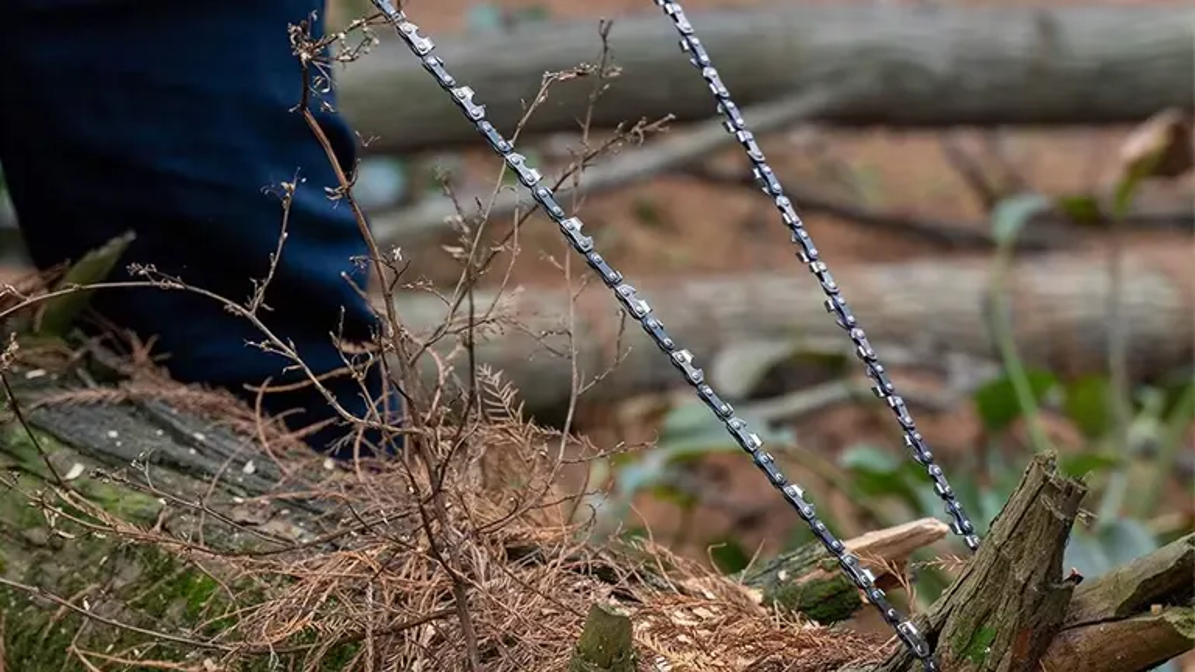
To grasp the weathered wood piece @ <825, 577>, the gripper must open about 3.2cm.
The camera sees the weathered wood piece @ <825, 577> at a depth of 83.1cm.
